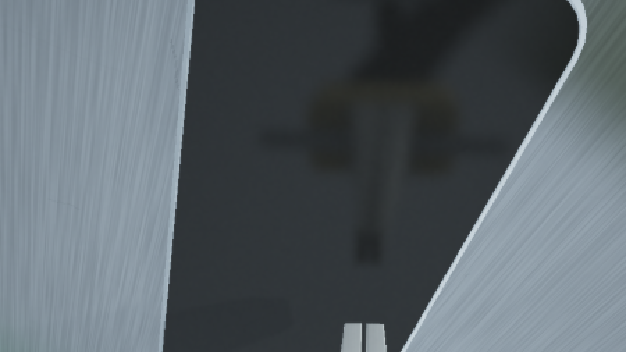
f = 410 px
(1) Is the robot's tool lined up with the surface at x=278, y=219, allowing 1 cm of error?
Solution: no
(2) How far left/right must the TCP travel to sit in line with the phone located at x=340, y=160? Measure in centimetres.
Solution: 0.6 left
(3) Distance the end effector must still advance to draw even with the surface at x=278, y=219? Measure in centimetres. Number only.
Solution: 1.9
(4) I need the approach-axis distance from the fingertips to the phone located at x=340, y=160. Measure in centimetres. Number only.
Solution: 2.0
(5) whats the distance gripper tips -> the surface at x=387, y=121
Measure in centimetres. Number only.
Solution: 5.1
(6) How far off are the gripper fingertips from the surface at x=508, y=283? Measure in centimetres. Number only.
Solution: 4.9
